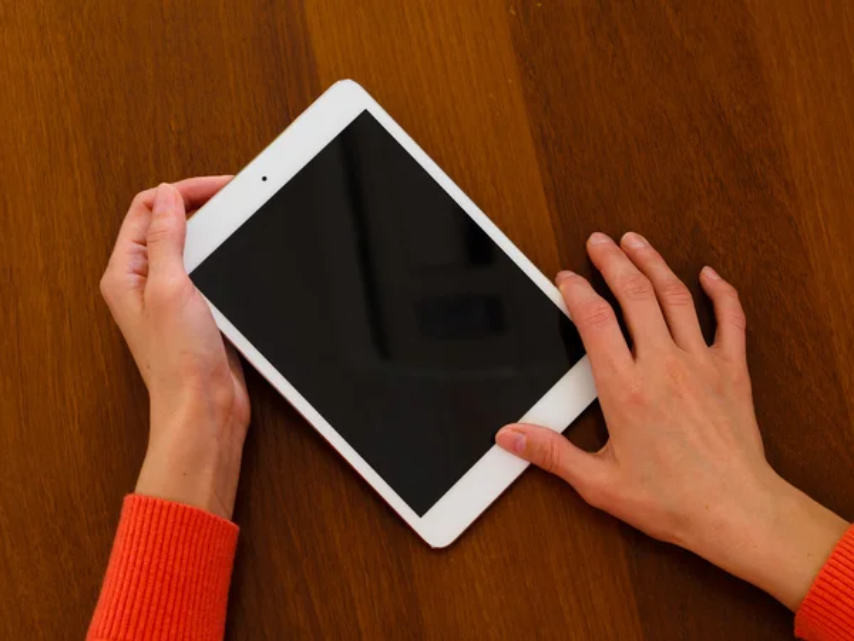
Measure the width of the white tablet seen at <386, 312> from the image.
Approximately 14.4 centimetres
